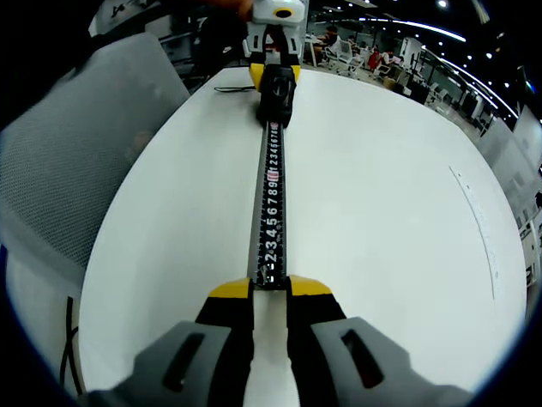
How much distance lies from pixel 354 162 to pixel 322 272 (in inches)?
5.81

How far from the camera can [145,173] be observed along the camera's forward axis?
0.619 ft

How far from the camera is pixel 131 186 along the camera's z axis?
0.175 m

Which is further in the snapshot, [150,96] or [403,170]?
[150,96]

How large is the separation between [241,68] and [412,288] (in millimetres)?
689

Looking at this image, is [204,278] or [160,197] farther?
[160,197]

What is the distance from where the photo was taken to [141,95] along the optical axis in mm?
219

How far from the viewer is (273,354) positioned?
95mm

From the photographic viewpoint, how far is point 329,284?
127 millimetres

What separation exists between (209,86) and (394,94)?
653mm

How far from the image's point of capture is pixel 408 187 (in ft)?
0.632

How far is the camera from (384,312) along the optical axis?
0.110 meters

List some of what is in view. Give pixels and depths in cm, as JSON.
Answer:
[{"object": "case", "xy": [277, 93], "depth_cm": 20.8}, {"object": "blade", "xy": [271, 212], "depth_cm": 15.0}]

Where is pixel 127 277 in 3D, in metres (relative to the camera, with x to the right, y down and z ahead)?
(-0.131, 0.068, 0.116)

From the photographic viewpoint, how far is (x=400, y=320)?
10.3 centimetres

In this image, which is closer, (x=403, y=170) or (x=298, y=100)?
(x=403, y=170)

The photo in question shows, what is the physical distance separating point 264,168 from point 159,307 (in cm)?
15.9

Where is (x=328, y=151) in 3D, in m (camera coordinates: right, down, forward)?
(0.075, -0.067, 0.220)
